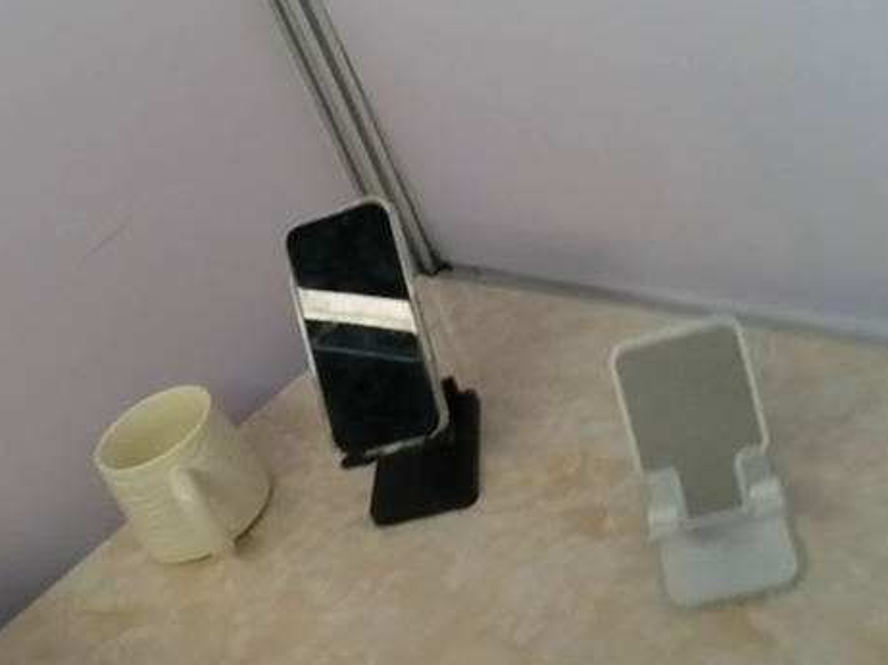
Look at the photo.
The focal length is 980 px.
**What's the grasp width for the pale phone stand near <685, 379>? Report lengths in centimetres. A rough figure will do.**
Roughly 6 cm.

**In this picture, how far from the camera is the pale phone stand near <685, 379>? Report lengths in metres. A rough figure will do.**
Looks like 0.45 m.

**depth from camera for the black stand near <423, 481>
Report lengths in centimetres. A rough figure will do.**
The black stand near <423, 481> sits about 62 cm away.

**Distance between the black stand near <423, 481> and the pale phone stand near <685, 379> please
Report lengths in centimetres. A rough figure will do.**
Around 21 cm, point to point.

